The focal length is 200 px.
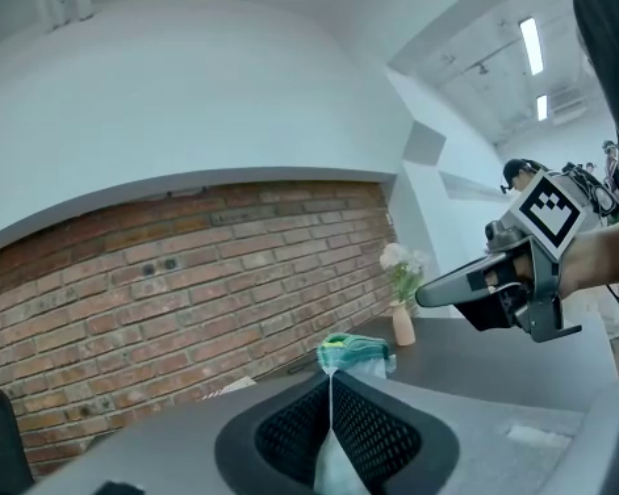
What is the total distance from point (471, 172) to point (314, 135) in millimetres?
1812

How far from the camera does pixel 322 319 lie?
74.6 centimetres

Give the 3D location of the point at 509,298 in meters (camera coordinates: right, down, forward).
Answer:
(0.201, 0.047, 0.139)

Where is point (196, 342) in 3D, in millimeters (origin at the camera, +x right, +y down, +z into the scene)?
(-360, 285, 542)

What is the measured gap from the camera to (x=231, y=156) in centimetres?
60.9

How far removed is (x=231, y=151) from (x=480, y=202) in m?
2.71

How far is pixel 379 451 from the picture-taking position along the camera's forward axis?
0.05m

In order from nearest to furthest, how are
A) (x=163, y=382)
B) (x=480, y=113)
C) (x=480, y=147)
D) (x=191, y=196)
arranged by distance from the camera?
(x=163, y=382) → (x=191, y=196) → (x=480, y=147) → (x=480, y=113)

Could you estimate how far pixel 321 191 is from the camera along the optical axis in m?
0.91

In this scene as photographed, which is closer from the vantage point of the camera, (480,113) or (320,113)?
(320,113)

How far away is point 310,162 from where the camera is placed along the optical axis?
74.1 centimetres

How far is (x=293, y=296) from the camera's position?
0.72 meters

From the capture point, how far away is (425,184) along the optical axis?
3.258ft

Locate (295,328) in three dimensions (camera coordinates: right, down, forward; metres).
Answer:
(-0.057, 0.297, 0.689)

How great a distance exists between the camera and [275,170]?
0.69 metres

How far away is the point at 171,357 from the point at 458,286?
72.6 centimetres

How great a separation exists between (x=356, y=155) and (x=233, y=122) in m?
0.54

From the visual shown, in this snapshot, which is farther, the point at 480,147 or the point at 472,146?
the point at 480,147

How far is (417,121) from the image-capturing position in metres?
0.84

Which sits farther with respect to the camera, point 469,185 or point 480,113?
point 480,113

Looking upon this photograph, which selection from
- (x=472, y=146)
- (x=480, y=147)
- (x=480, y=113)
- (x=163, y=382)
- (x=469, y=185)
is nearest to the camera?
(x=163, y=382)

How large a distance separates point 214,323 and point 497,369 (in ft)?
2.48

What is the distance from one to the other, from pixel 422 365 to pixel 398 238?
0.80m
